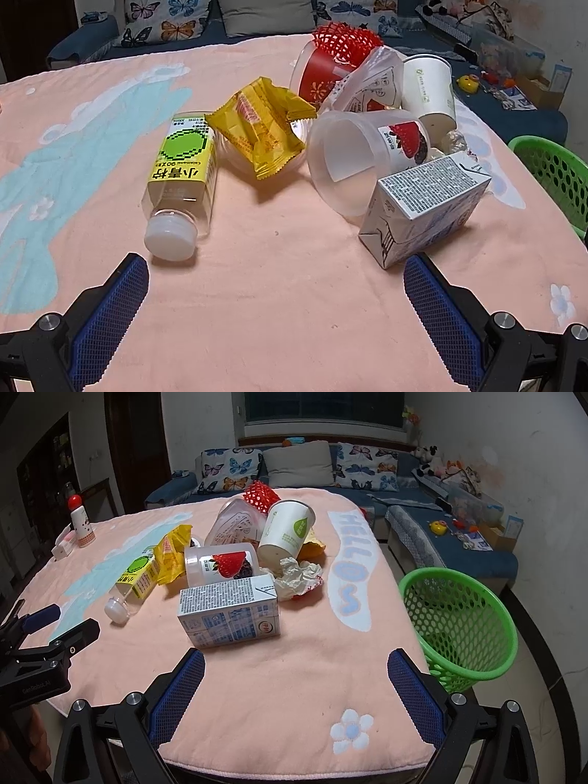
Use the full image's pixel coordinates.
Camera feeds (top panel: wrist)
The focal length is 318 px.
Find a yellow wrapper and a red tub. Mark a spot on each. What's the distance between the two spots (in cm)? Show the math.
Yellow wrapper: at (262, 126), depth: about 30.2 cm
Red tub: at (319, 74), depth: about 39.1 cm
Offset in the image plane: about 10.4 cm
Depth offset = 39.1 - 30.2 = 8.9 cm
Distance = sqrt(offset in the image plane^2 + depth offset^2) = sqrt(10.4^2 + 8.9^2) = 13.7 cm
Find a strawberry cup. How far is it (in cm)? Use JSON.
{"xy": [365, 157], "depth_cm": 25.8}
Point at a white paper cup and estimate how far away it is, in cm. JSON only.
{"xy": [429, 92], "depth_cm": 29.4}
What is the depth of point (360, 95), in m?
0.292
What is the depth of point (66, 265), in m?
0.232
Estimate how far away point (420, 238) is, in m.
0.226
